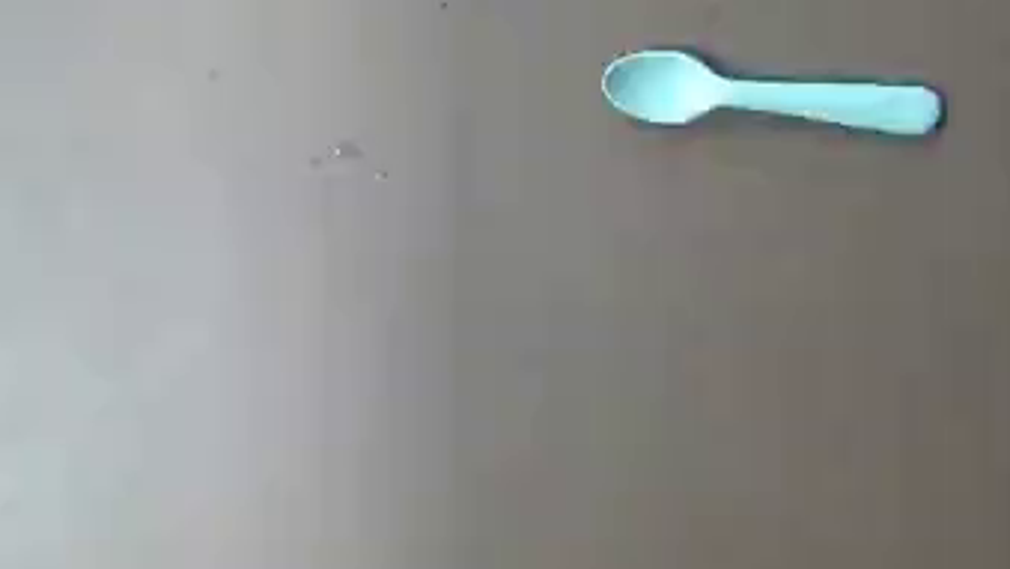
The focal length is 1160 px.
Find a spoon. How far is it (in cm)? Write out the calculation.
Pixel: (668, 87)
Opposite edges: (603, 84), (939, 100)
Size in the image = √((939 − 603)² + (100 − 84)²) = 336 px
Real size ≈ 15.7 cm
Distance = focal length × real size / size in the image = 1160 × 15.7 / 336 = 54.2 cm
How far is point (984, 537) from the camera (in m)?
0.581
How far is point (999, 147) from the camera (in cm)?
54.4
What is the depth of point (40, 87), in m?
0.546
